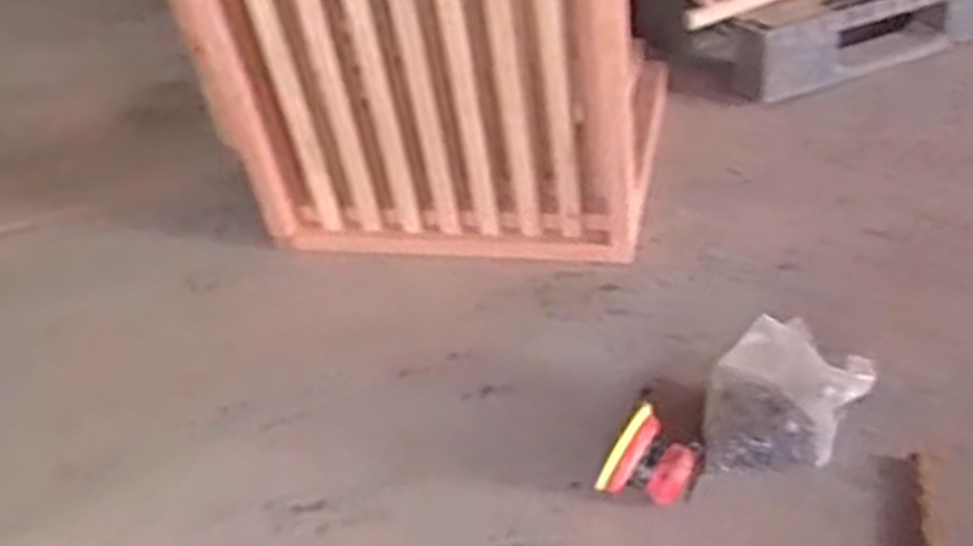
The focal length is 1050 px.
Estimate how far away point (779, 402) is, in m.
1.151
